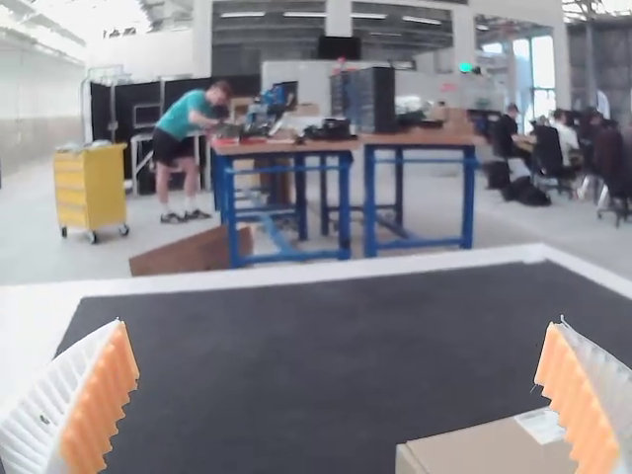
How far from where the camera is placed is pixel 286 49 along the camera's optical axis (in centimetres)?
689.0

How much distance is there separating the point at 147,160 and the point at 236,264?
4574 mm

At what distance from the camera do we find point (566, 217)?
17.441ft

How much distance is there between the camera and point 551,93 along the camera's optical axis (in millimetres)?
6630

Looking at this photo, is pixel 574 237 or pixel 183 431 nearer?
pixel 183 431

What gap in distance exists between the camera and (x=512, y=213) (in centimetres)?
548.3

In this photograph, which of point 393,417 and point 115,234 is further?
point 115,234

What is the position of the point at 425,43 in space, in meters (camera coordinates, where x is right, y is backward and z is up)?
(1.149, -6.913, 2.768)

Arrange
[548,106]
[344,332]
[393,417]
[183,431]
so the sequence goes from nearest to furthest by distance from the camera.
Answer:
[183,431]
[393,417]
[344,332]
[548,106]

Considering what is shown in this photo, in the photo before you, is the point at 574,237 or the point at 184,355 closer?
the point at 184,355

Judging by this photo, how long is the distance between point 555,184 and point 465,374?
6146 millimetres

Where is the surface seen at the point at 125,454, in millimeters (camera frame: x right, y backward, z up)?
(-213, -463, -205)

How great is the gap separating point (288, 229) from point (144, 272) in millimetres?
1974

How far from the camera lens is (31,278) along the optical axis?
3404 millimetres

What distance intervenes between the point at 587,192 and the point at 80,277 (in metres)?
5.45

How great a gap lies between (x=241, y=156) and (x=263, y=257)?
1.953 ft

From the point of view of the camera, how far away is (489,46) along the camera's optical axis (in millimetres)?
6883

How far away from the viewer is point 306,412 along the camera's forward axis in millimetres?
570

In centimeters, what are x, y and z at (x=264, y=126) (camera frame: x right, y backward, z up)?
(-48.6, -336.7, 76.1)

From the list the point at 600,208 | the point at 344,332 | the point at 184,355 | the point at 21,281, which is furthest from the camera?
the point at 600,208

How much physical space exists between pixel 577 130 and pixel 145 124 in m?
5.72

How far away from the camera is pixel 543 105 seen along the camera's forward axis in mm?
6716

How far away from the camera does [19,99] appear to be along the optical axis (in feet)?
18.99
